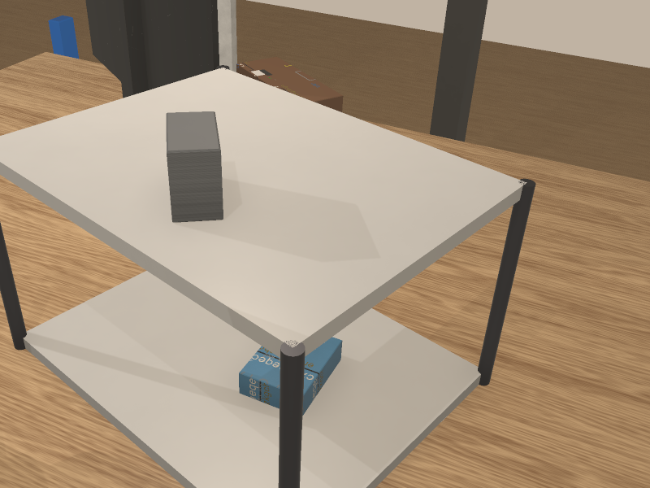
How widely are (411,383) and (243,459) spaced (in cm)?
19.8

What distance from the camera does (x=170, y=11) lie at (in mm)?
958

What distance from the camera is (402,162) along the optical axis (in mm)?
676

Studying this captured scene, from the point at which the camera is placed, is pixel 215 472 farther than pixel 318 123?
No

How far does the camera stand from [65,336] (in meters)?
0.794

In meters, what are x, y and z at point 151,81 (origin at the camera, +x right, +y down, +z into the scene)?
(-0.265, -0.248, 1.098)

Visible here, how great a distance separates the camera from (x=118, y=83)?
1.468 metres

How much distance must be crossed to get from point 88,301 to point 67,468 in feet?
0.766

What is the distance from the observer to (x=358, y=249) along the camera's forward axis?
548 mm

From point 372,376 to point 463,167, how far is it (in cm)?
24.4

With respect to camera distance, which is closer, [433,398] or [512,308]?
[433,398]

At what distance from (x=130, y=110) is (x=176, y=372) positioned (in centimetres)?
27.9

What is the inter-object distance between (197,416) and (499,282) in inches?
12.81

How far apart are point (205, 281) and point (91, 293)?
0.433 m

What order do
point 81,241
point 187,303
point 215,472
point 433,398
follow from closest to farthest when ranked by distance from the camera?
1. point 215,472
2. point 433,398
3. point 187,303
4. point 81,241

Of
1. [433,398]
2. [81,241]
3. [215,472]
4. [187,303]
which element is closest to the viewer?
[215,472]

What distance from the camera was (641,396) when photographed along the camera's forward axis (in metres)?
0.777

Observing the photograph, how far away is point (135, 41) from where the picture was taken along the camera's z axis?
3.499 ft

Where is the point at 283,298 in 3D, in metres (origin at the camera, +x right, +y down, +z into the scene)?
(-0.029, 0.038, 0.493)

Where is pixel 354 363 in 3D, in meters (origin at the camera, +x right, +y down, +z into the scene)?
(0.032, 0.129, 0.779)

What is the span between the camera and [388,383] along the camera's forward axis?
29.74 inches

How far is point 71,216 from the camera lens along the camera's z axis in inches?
23.12
